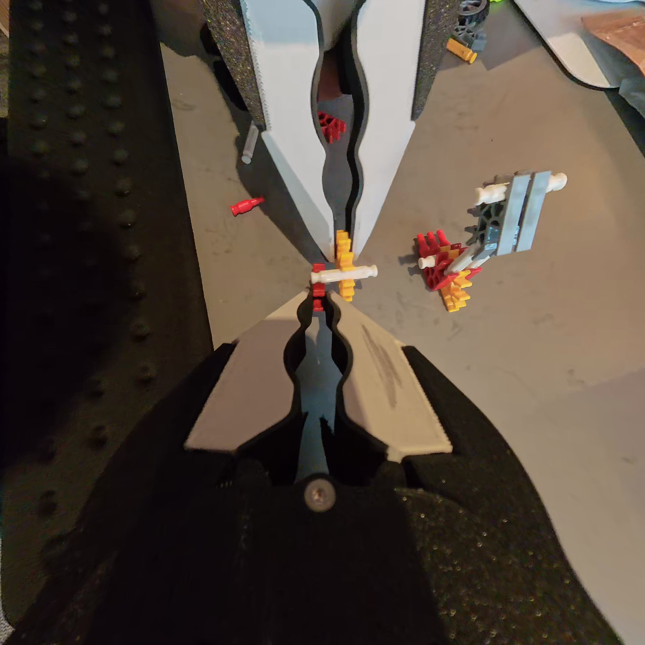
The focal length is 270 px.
Depth estimate for the surface at (596, 532), please. Give it in centimetres.

around 13.1 cm

Could you figure out which of the surface at (587, 408) and the surface at (616, 77) is farther away?

the surface at (616, 77)

Estimate the camera's range to the surface at (480, 92). Give it in centimetres.

around 20.2 cm

depth check: the surface at (507, 87) vs the surface at (147, 267), which is farther

the surface at (507, 87)

